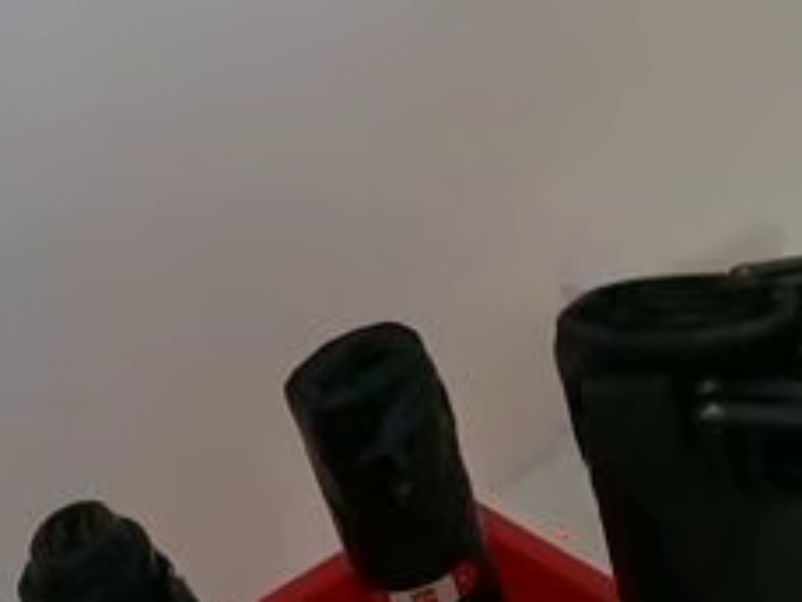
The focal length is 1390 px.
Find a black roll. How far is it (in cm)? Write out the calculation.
Position in the image: (369, 400)
Endpoints: (366, 585), (481, 542)
Apparent size = sqrt((481 - 366)^2 + (585 - 542)^2) = 123 px
Actual size: about 3.7 cm
Distance from the camera = focal length * actual size / apparent size = 1390 * 3.7 / 123 = 41.8 cm
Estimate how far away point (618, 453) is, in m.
0.29
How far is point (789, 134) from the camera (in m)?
0.68
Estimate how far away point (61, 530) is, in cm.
36.7
